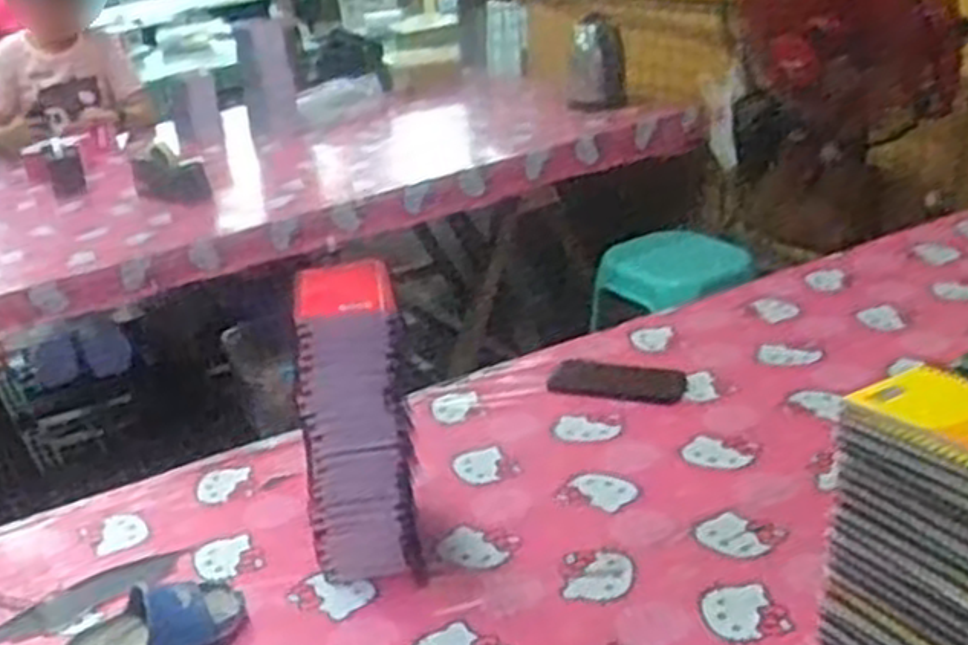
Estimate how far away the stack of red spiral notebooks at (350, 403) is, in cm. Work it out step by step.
Opposite edges: (340, 262), (375, 582)
Actual size ≈ 31.5 cm
Size in the image = √((375 - 340)² + (582 - 262)²) = 322 px
Focal length ≈ 1110 px
Depth = focal length · actual size / size in the image = 1110 · 31.5 / 322 = 108.6 cm
